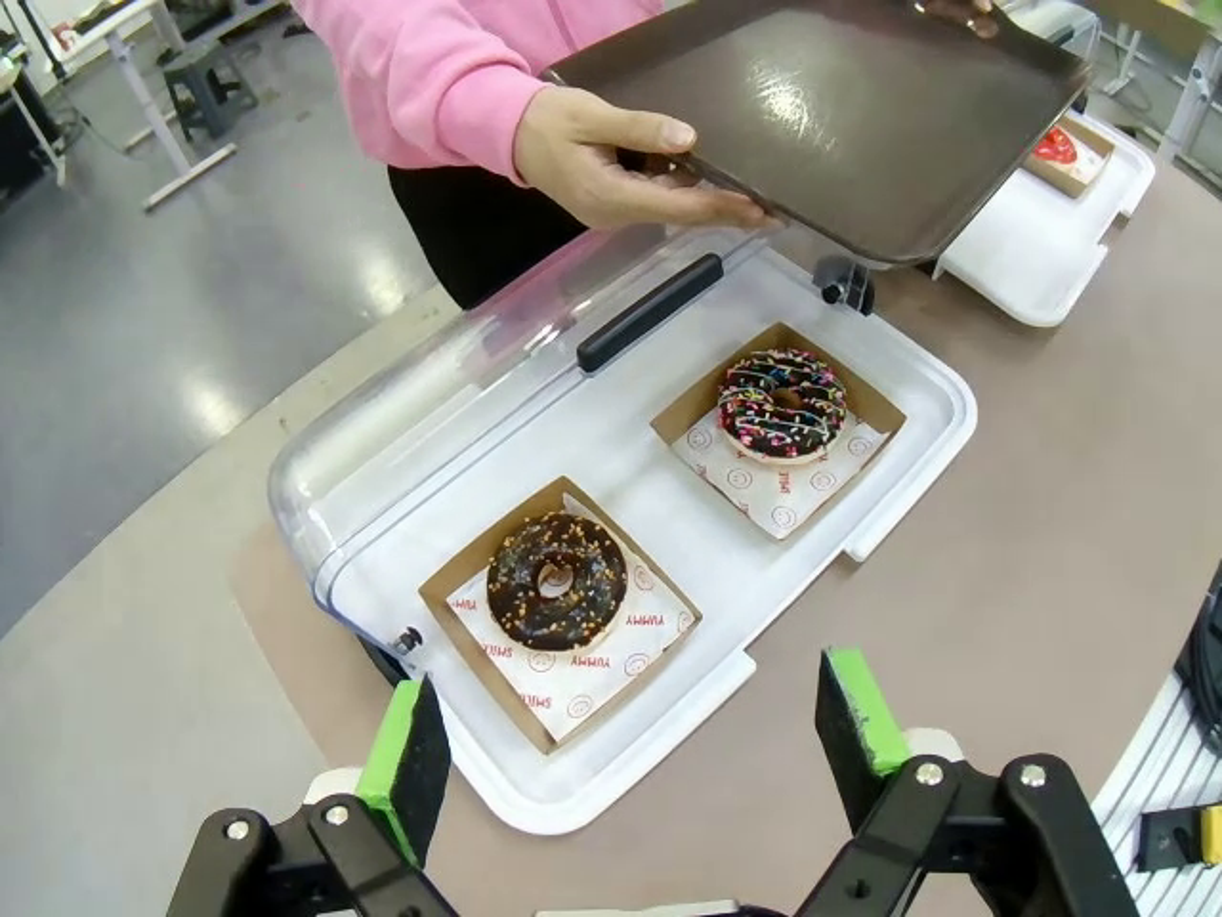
Operator: how far away is the white tray at (575,425) from the camera in this shot
In cm, please. Reply in plain English.
Robot: I'd estimate 53.0 cm.
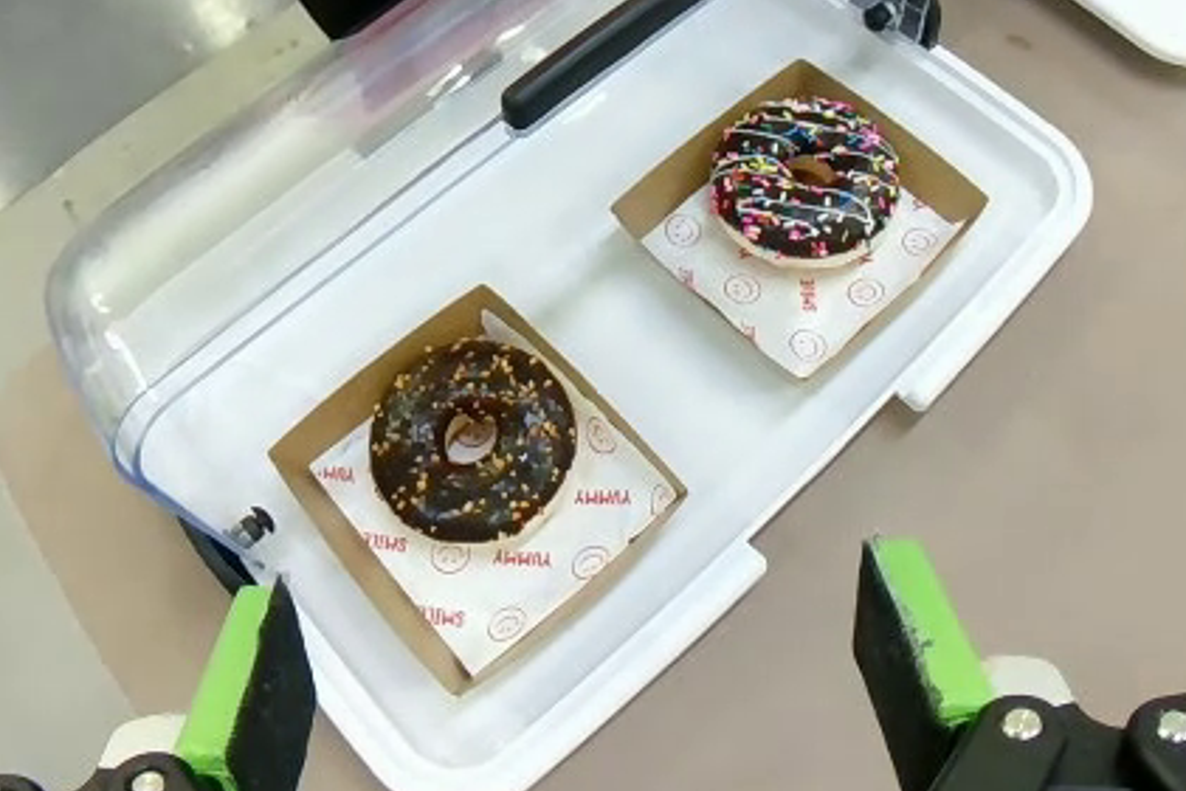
Operator: how far away is the chocolate donut at (485,499) from the camera in this shot
In cm, please. Reply in plain English.
Robot: I'd estimate 42.5 cm.
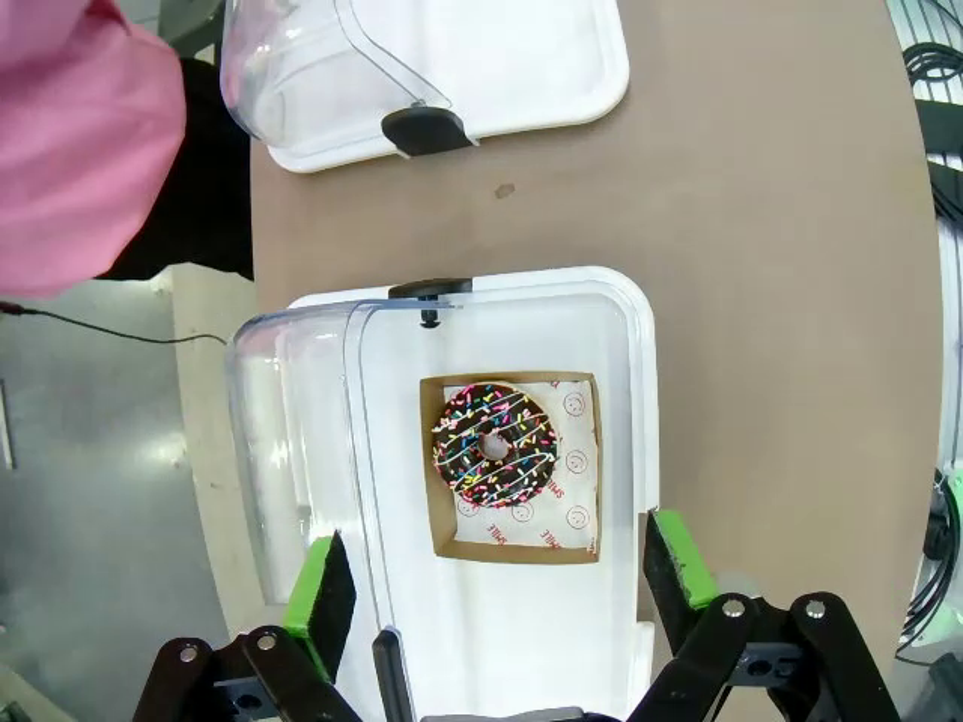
Operator: how far away is the sprinkled donut from the camera in this shot
In cm, please. Reply in plain English.
Robot: I'd estimate 37.9 cm.
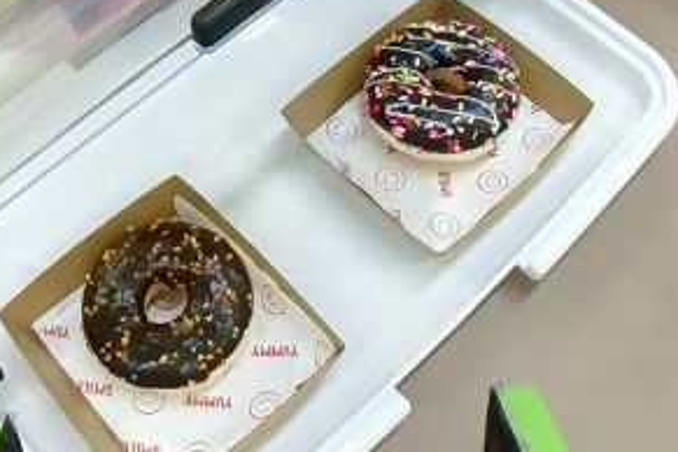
Operator: how far away is the white tray at (199,117) from the camera in this shot
In cm, please. Reply in plain English.
Robot: I'd estimate 52.8 cm.
